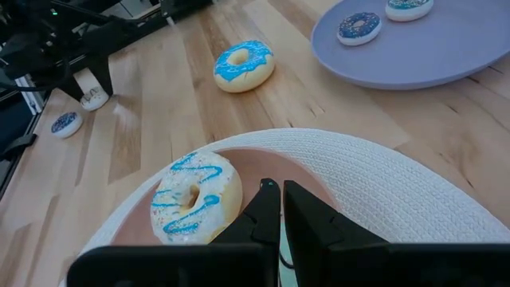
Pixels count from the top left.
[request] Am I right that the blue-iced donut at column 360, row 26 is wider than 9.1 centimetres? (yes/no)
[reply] no
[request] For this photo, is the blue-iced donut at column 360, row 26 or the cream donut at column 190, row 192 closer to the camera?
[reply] cream donut
